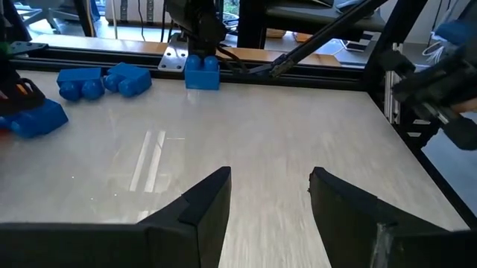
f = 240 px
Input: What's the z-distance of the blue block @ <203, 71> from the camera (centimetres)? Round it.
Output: It's about 44 cm away.
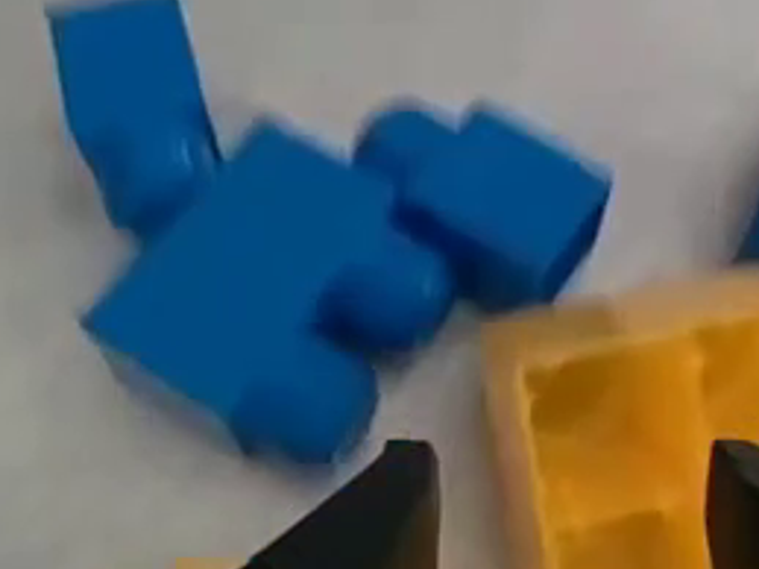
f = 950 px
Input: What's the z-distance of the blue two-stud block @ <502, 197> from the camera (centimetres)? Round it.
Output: It's about 21 cm away.
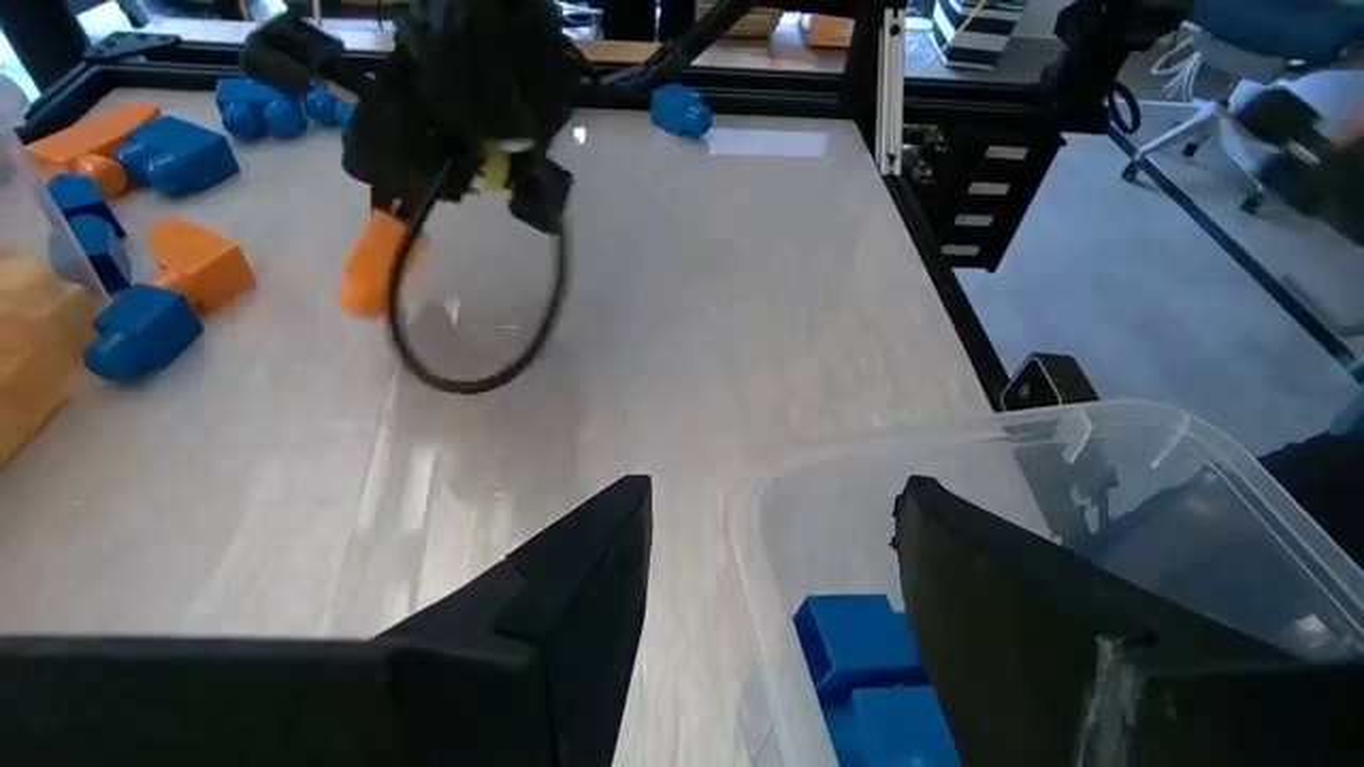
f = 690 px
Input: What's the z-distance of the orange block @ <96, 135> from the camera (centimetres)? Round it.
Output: It's about 53 cm away.
